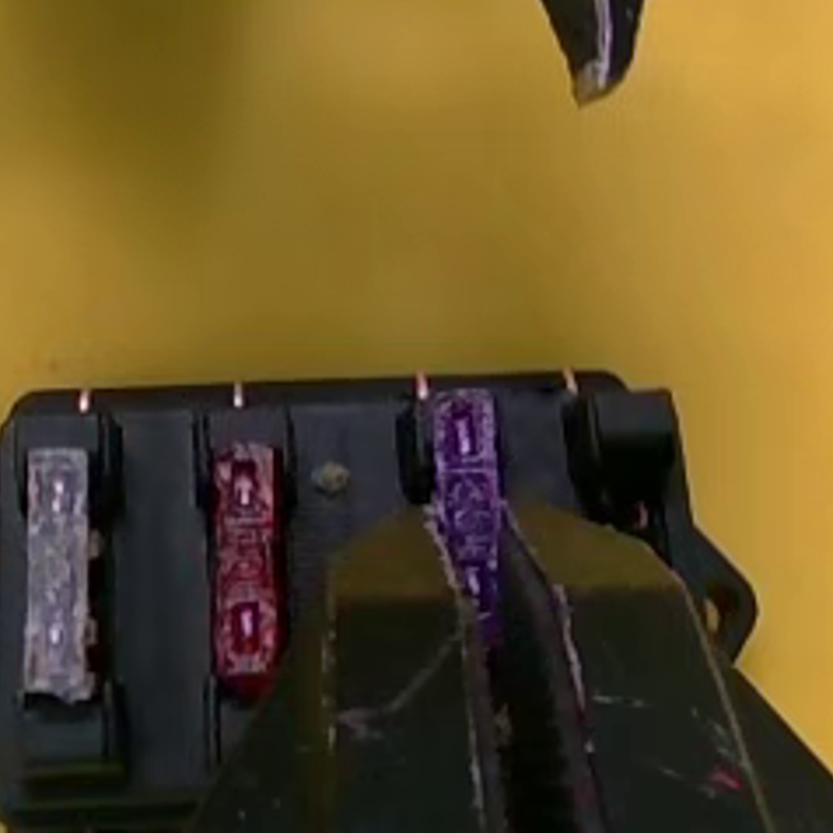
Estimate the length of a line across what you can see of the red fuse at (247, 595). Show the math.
Physical span ≈ 2.3 cm
Edges: (245, 445), (249, 697)
Span in pixels = √((249 - 245)² + (697 - 445)²) = 252 px
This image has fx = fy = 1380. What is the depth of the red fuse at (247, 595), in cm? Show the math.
Distance from the camera = focal length × physical span / span in pixels = 1380 × 2.3 / 252 = 12.6 cm
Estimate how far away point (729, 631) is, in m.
0.134
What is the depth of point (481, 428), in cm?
11.5
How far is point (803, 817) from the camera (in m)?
0.066
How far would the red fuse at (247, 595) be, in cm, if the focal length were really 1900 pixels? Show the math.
Distance from the camera = focal length × physical span / span in pixels = 1900 × 2.3 / 252 = 17.3 cm
